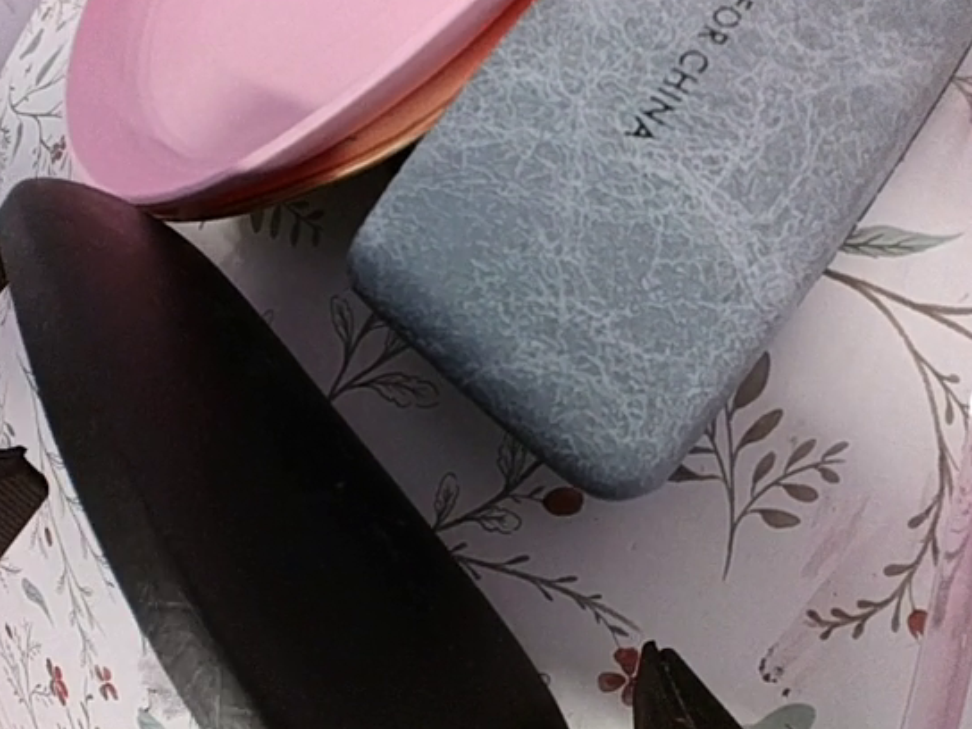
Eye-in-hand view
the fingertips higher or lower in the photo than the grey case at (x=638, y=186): Lower.
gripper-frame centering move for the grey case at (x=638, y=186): Right 18 millimeters / up 75 millimeters.
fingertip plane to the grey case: 25 millimeters.
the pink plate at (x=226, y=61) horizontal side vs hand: Left.
